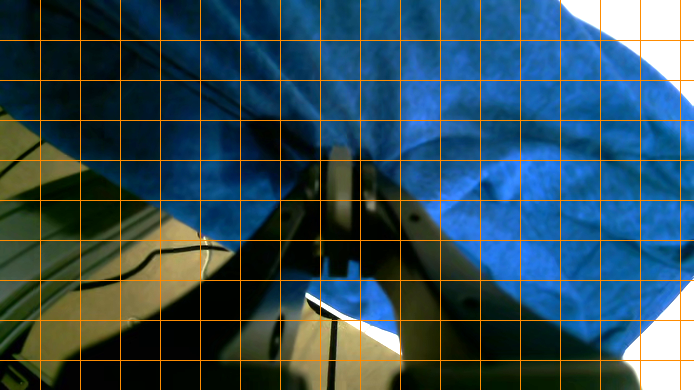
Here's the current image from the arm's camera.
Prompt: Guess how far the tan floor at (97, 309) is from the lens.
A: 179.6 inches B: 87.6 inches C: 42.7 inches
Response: C: 42.7 inches

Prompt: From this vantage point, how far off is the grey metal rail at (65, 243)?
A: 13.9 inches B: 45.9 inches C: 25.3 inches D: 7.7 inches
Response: D: 7.7 inches

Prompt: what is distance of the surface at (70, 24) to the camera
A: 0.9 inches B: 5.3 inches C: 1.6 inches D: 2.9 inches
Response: B: 5.3 inches

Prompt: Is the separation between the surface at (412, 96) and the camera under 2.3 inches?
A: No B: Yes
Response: A: No

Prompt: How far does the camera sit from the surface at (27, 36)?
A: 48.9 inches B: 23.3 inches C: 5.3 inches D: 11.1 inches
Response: C: 5.3 inches

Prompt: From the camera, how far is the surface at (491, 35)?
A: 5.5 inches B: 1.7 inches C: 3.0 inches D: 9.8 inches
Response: A: 5.5 inches

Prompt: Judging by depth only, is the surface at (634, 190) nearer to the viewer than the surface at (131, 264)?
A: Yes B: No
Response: A: Yes

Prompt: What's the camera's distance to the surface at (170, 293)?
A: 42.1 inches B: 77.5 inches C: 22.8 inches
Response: A: 42.1 inches

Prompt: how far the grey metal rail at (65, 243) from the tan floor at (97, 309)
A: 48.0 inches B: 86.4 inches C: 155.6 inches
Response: A: 48.0 inches

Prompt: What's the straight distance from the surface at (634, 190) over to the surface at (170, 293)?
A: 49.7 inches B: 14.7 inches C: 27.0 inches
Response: A: 49.7 inches

